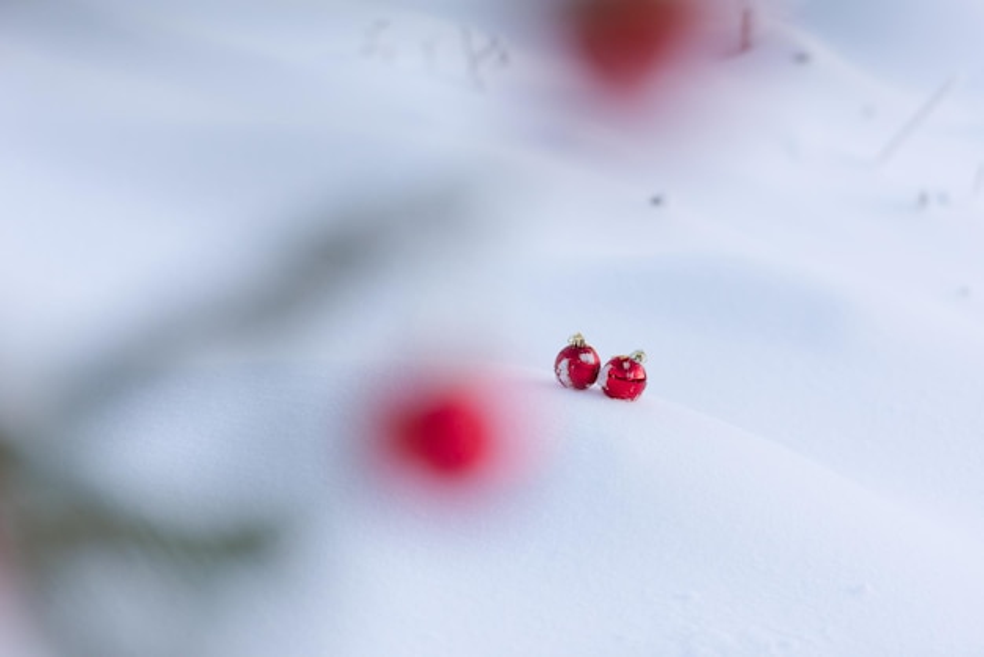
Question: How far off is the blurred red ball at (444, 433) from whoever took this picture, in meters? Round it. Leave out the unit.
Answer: 0.7

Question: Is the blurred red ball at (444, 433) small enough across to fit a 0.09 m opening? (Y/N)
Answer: Y

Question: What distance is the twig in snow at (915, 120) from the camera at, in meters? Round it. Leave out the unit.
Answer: 1.8

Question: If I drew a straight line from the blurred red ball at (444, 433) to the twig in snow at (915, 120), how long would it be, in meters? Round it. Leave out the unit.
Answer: 1.2

